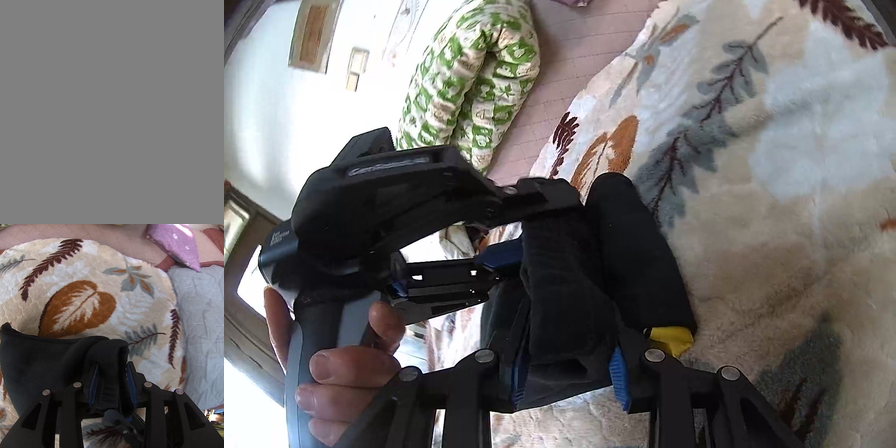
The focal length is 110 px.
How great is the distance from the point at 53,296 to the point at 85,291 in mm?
67

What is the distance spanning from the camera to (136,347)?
225 millimetres

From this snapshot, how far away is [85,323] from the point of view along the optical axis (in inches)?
7.35

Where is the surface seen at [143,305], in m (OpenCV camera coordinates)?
(0.079, -0.079, 0.255)

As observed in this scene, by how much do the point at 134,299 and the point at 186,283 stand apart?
0.792ft

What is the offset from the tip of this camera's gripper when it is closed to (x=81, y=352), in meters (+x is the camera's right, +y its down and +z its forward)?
(-0.039, -0.015, 0.000)

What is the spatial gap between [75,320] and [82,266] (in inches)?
5.48

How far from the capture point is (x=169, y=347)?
0.281m

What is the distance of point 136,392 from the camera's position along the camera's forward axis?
0.233ft

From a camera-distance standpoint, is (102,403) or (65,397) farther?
(102,403)

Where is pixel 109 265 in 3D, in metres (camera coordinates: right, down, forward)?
(-0.006, -0.190, 0.239)

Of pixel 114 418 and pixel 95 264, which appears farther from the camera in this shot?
pixel 95 264

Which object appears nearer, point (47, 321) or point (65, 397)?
point (65, 397)

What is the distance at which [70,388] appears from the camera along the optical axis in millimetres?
72

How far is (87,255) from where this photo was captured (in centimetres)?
21.4

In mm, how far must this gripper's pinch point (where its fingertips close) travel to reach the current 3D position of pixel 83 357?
39

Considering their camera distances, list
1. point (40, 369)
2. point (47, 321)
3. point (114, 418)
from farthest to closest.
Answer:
point (47, 321) > point (40, 369) > point (114, 418)

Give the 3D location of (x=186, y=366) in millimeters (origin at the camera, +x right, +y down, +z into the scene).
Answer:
(268, 108, 302)

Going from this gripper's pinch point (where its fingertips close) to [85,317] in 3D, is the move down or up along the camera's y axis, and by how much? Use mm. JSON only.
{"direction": "up", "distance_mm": 71}

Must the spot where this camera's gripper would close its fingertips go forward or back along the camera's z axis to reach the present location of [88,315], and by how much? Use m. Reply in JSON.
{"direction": "forward", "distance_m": 0.062}

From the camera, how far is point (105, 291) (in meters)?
0.217

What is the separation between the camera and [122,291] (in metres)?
0.236

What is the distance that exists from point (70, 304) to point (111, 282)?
0.375 feet

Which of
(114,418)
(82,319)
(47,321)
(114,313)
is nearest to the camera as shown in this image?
(114,418)

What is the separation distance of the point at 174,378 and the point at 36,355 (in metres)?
0.355

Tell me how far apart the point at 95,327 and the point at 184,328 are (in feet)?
1.028

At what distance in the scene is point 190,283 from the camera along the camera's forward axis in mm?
271
